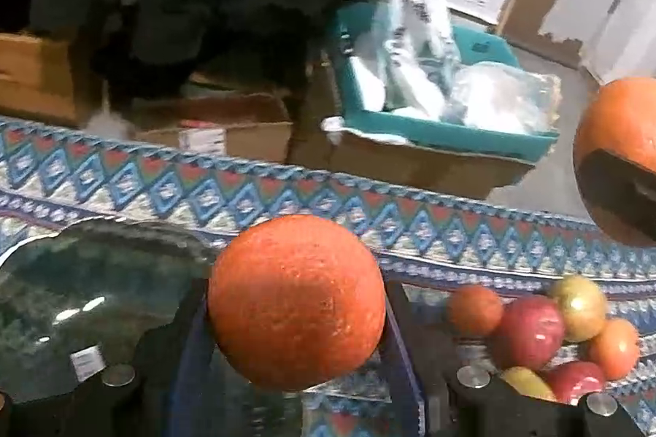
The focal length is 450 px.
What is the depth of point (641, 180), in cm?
11.1
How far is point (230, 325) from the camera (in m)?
0.10
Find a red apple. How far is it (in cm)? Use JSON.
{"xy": [528, 336], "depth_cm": 31.9}
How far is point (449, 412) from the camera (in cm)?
6.7
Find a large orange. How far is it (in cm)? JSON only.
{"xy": [297, 289], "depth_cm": 9.3}
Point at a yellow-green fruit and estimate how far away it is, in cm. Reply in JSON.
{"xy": [581, 300], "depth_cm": 34.5}
